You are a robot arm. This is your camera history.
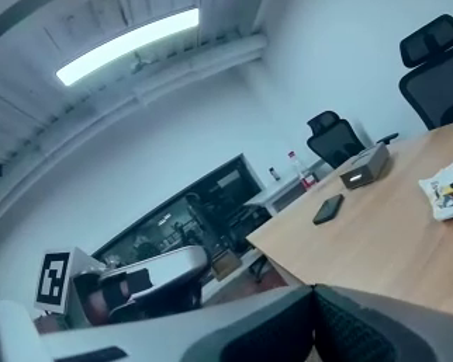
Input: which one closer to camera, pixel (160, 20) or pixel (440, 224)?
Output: Pixel (440, 224).
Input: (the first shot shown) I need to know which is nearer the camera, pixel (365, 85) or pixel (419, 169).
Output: Pixel (419, 169).
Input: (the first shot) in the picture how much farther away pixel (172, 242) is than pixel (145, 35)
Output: Around 1.40 m.
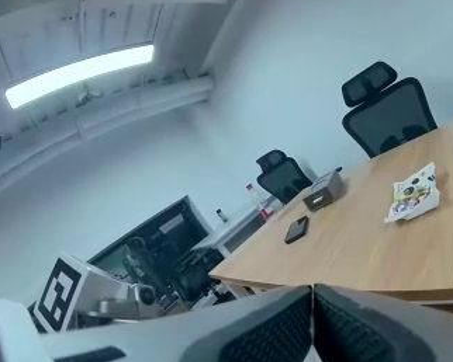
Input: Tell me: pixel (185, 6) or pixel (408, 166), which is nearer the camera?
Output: Pixel (408, 166).
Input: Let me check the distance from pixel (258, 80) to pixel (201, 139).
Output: Around 1.37 m.
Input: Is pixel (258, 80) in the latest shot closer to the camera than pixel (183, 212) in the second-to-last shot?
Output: Yes.
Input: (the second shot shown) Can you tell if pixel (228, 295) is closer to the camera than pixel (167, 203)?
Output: Yes.
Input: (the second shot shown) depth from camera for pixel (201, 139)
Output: Around 3.32 m.
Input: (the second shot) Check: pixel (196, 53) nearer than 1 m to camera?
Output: No.
